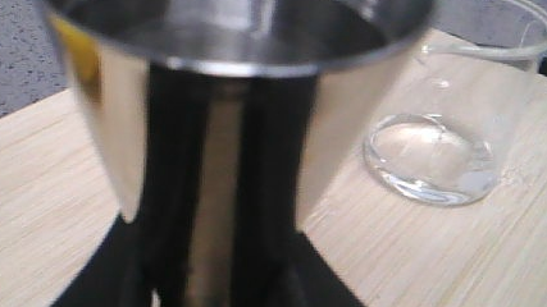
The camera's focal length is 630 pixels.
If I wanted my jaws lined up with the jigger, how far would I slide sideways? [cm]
right by 0.4

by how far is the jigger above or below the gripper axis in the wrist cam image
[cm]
up by 4.3

